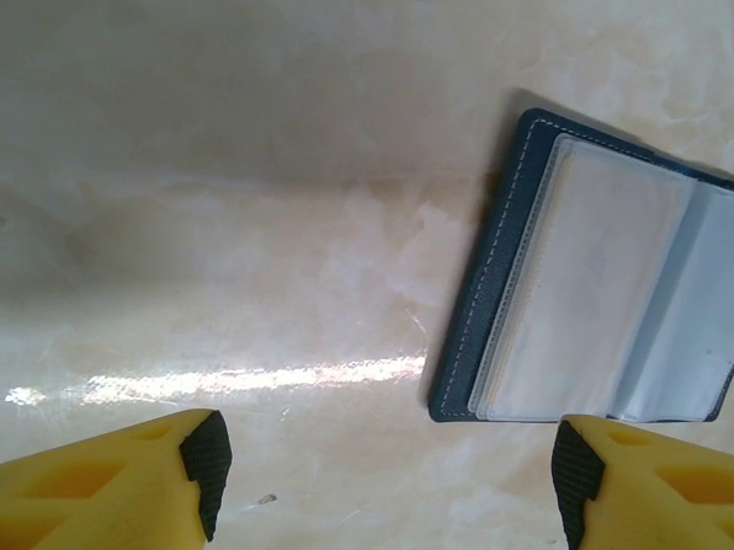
To bring the tool in line with the card holder at (616, 292), nudge it right.
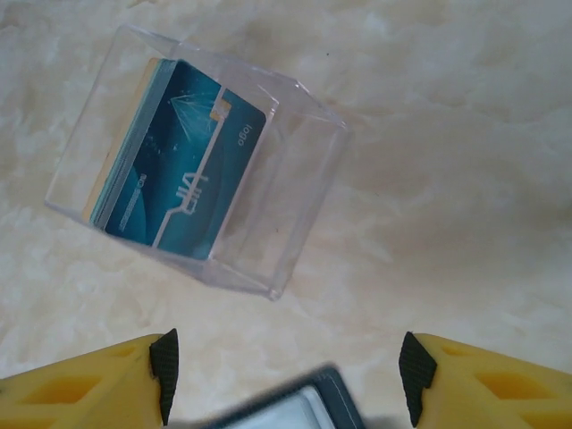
To bring the tool in line with the yellow card at (114, 151), nudge it left.
